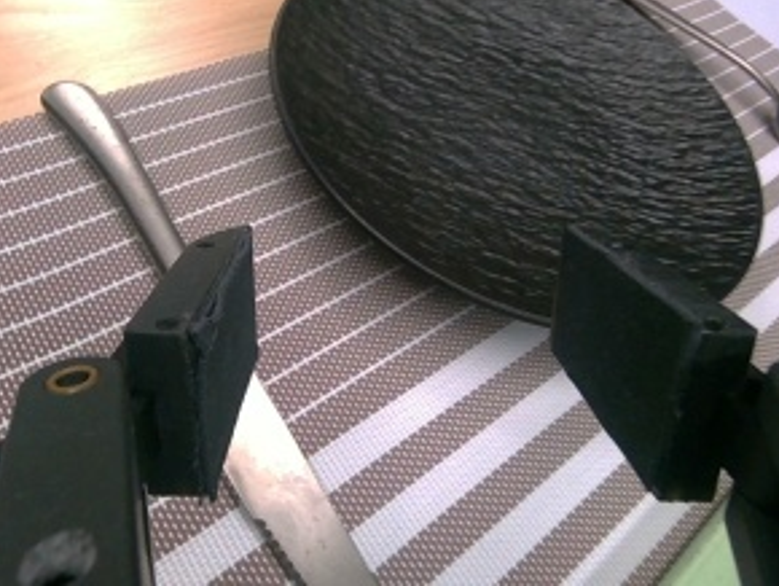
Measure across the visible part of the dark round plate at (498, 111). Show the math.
Actual span ≈ 20.3 cm
Edge pixels: (286, 1), (747, 265)
Span in pixels = √((747 - 286)² + (265 - 1)²) = 531 px
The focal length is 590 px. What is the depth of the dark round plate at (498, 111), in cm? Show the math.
Distance = focal length · actual span / span in pixels = 590 · 20.3 / 531 = 22.6 cm
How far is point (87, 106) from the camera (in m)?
0.20
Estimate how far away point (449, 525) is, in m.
0.17
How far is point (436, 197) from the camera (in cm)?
21.2
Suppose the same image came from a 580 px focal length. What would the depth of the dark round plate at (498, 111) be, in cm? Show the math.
Distance = focal length · actual span / span in pixels = 580 · 20.3 / 531 = 22.2 cm
